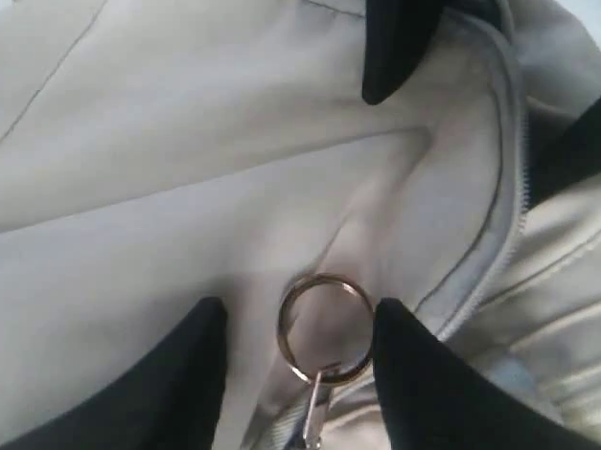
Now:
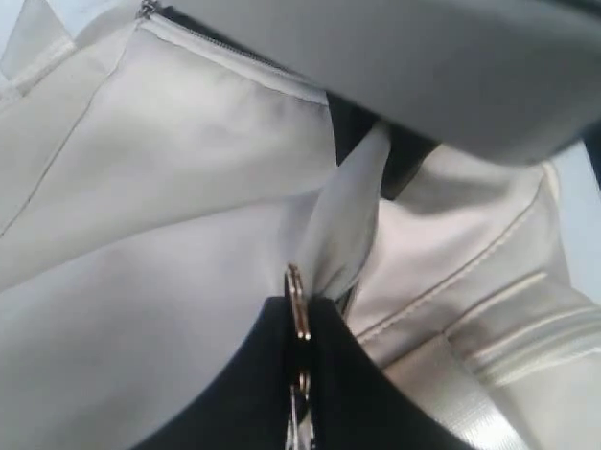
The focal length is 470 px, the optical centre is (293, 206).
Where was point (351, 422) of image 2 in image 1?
on the gripper
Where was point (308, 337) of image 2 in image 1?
on the gripper
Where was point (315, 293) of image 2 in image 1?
moved
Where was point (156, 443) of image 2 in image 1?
on the gripper
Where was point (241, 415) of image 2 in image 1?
on the gripper
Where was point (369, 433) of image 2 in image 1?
on the gripper
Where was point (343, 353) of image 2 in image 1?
on the gripper
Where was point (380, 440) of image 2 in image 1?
on the gripper
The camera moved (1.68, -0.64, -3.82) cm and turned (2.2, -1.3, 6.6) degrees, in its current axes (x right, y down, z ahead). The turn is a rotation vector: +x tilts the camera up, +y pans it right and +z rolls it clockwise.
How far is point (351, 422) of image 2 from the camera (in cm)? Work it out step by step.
Match in image 1: it moves with the camera, so can't triangulate
Depth ≈ 6.7 cm
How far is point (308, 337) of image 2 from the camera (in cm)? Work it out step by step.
Match in image 1: it moves with the camera, so can't triangulate
Depth ≈ 9.8 cm
